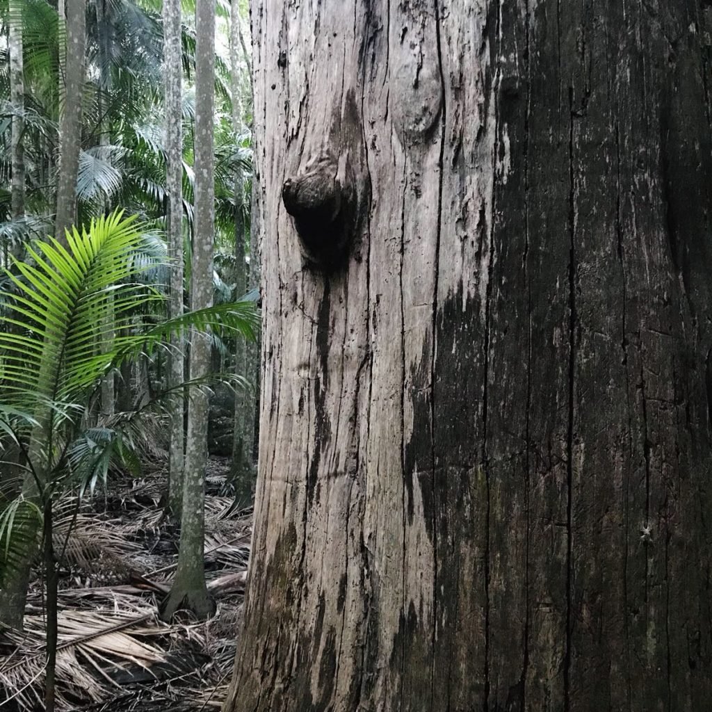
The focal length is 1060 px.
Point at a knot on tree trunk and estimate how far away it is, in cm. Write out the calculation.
Pixel: (323, 210)
Opposite edges: (322, 157), (327, 270)
Span in pixels = sqrt((327 - 322)^2 + (270 - 157)^2) = 113 px
True span ≈ 23.5 cm
Depth = focal length * true span / span in pixels = 1060 * 23.5 / 113 = 220.4 cm
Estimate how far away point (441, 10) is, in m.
2.175
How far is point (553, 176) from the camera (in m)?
2.115
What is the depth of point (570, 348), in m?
2.097
